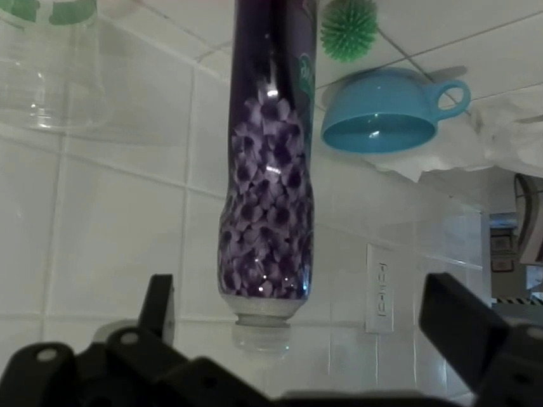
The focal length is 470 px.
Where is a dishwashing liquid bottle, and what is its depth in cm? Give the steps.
Position in the image: (268, 203)
Edges: (228, 160), (309, 163)
Apparent size = √((309 - 228)² + (163 - 160)²) = 81 px
Real size ≈ 3.9 cm
Distance = focal length × real size / apparent size = 470 × 3.9 / 81 = 22.6 cm
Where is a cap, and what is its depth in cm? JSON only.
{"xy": [262, 340], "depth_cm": 22.6}
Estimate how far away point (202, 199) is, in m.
0.40
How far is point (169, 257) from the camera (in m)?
0.38
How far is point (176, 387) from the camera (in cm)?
8.9
